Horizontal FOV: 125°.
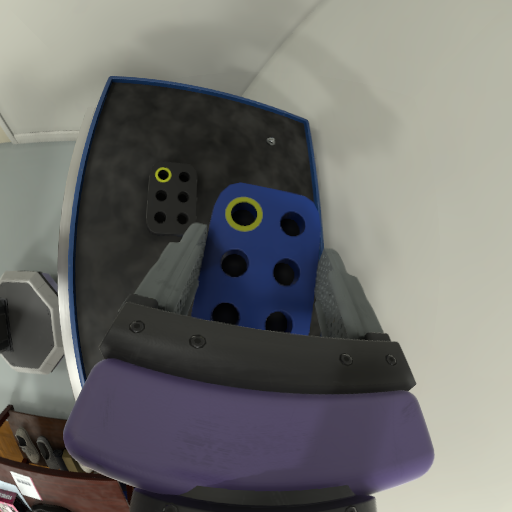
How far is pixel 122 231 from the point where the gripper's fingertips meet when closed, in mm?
254

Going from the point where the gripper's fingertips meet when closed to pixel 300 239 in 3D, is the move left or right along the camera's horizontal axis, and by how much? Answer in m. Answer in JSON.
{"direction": "right", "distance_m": 0.026}

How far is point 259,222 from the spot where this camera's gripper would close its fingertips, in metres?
0.021

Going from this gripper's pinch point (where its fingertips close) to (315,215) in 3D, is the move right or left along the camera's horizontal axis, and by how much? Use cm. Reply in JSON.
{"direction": "right", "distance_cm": 3.8}

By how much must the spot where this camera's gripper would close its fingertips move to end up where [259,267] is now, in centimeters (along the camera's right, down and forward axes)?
(-0.2, 0.8, -0.5)

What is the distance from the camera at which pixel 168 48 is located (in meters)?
0.585

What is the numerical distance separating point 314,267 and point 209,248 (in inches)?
2.76

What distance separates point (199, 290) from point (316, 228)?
8.9 centimetres

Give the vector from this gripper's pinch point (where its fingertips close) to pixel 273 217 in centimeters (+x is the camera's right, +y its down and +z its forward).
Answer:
(0.7, -2.5, 0.4)

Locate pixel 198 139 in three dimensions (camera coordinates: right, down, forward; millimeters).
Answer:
(-103, -208, 374)

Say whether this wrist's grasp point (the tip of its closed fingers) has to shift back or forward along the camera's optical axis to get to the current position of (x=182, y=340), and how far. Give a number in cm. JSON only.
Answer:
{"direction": "back", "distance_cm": 9.6}

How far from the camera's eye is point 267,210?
0.158m

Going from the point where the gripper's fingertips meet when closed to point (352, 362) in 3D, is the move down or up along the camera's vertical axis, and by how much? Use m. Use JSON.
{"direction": "down", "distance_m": 0.033}

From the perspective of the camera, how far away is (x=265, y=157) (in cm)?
43.7

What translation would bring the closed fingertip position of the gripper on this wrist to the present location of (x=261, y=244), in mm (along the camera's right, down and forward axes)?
(-1, -6, -2)

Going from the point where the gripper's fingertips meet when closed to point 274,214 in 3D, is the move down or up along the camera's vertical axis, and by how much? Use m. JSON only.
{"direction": "up", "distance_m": 0.027}

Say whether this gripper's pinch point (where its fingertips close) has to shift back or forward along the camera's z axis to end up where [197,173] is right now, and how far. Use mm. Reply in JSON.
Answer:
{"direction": "forward", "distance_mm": 215}

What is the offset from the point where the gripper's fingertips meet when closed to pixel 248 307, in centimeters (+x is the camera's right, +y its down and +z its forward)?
(-0.9, 3.3, -1.1)

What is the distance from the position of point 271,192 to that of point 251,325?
91 mm

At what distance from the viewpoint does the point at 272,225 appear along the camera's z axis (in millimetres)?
156
